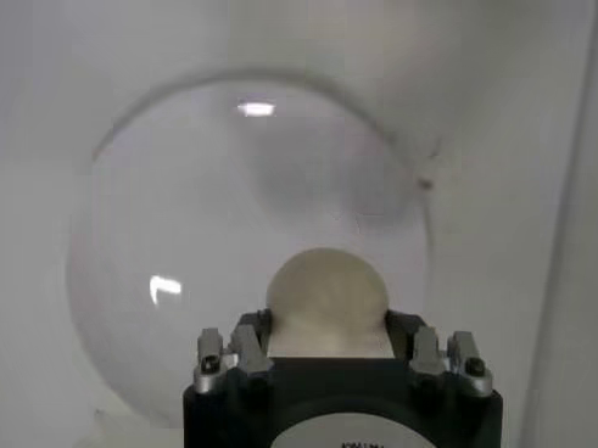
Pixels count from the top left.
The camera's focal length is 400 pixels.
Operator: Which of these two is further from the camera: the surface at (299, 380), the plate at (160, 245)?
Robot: the plate at (160, 245)
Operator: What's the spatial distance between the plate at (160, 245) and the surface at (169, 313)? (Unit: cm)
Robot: 5.9 centimeters
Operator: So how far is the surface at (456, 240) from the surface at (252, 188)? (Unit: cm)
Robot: 19.6 centimeters
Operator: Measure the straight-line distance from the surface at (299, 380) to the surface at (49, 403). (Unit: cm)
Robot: 30.1 centimeters
